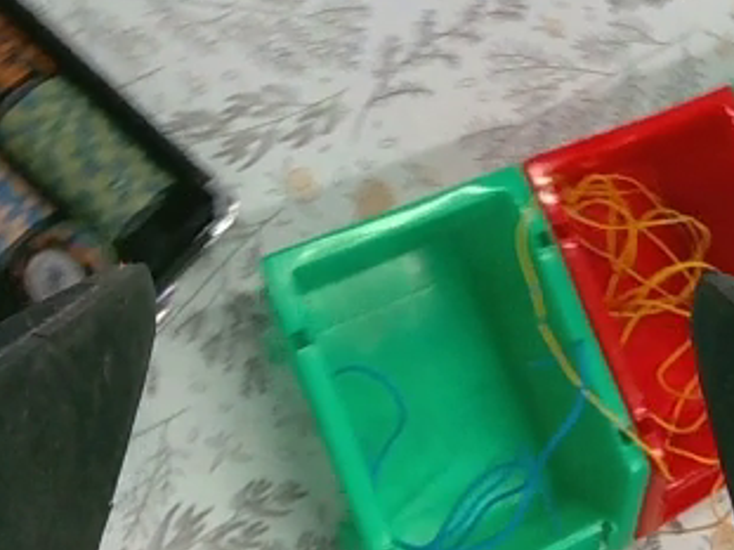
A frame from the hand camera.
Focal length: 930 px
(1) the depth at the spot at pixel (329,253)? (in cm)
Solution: It's roughly 36.8 centimeters from the lens.
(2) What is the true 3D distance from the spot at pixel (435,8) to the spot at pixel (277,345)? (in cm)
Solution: roughly 19.5 centimeters
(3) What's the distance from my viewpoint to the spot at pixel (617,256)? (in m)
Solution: Around 0.477 meters.
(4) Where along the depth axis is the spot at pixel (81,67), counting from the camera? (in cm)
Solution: 40.4 centimeters from the camera.
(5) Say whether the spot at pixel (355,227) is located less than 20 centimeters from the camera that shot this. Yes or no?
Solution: No
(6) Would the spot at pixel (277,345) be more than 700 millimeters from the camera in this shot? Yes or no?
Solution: No
